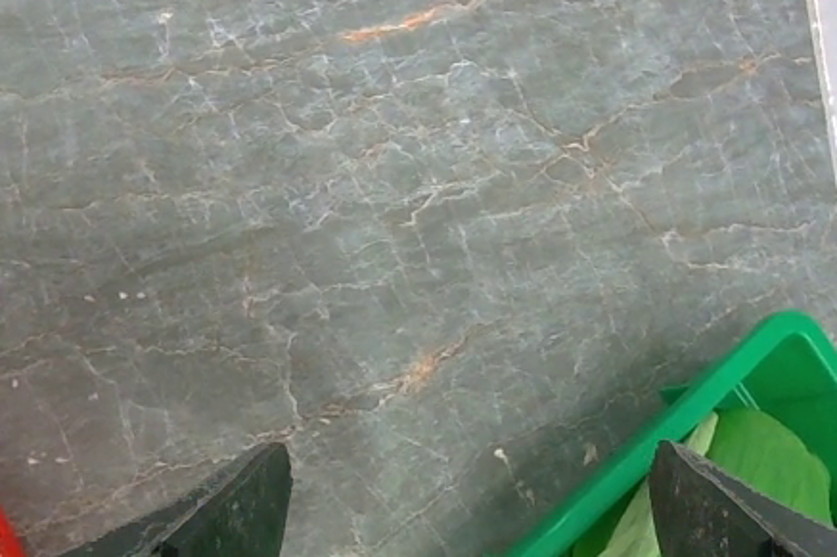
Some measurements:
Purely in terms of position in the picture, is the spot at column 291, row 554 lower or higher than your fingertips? lower
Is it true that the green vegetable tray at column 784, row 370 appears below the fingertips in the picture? no
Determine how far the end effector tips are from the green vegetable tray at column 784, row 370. 272 mm
